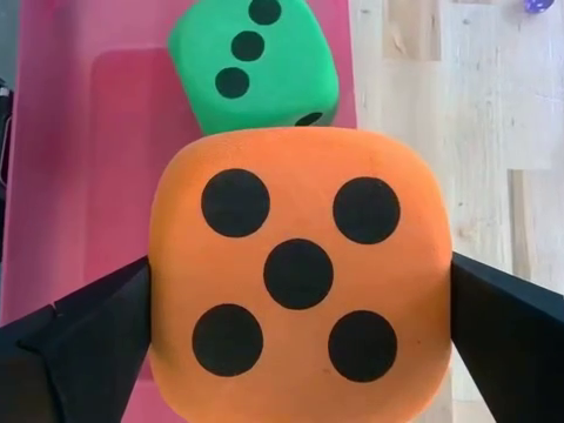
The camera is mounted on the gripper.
The orange die @ 299,276: less than 2 inches from camera? Yes or no?
no

What's the length of the vector from the orange die @ 299,276 to the spot at 396,349? Round it.
1 inch

In this photo, does the spot at 102,44 lie less than 16 inches from the point the shot was taken from? Yes or no?
yes

Measure the spot at 138,24 to the spot at 85,84, straight line. Round it.
2 inches

Now find how far the spot at 102,44 is from the spot at 463,108. Round it.
10 inches

Is distance camera to the spot at 138,24 smaller than 16 inches? Yes or no?
yes

